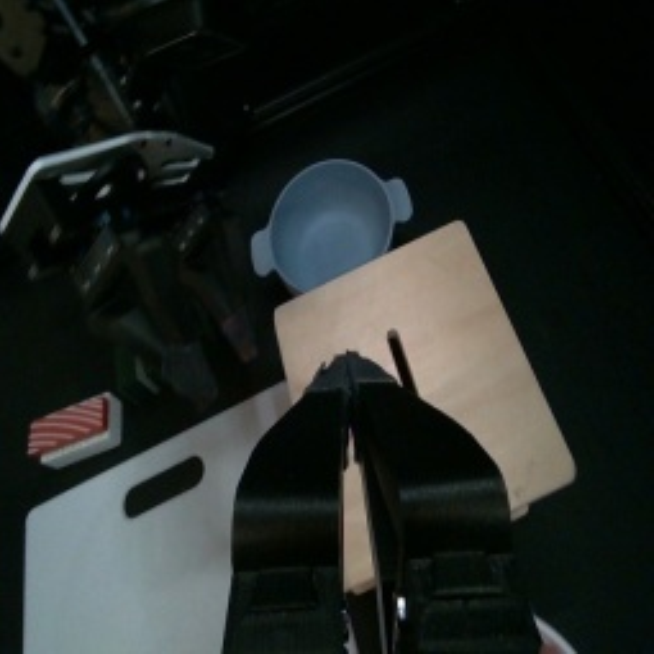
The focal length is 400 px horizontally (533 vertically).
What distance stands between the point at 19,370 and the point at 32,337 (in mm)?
31

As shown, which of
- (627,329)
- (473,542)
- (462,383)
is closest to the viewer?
(473,542)

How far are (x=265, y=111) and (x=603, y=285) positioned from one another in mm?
401

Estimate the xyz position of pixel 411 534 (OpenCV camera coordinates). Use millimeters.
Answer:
(15, 28, 71)

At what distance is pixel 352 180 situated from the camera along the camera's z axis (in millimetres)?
413

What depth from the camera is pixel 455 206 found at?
42.4 cm

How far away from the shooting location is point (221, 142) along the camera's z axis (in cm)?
46.7

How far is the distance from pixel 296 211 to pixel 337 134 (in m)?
0.117

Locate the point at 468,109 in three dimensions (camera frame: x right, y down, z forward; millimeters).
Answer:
(165, -192, 469)

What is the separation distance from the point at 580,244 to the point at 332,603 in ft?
1.361

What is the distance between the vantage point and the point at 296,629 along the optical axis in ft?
0.214

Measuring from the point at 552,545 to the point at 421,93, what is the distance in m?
0.389

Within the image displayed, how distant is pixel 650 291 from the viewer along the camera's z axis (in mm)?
362

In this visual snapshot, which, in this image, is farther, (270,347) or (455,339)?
(270,347)

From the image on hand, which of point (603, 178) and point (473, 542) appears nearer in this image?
point (473, 542)

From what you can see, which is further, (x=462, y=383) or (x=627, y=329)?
(x=627, y=329)

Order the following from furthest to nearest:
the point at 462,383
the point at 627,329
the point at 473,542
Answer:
1. the point at 627,329
2. the point at 462,383
3. the point at 473,542

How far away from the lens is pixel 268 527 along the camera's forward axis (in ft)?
0.234

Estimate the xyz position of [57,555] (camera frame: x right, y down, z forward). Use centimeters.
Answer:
(-24.8, 15.8, 36.4)

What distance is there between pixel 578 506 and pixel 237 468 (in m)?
0.283

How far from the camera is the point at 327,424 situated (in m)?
0.094

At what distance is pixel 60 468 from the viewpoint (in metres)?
0.397

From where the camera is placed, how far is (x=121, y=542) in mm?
359
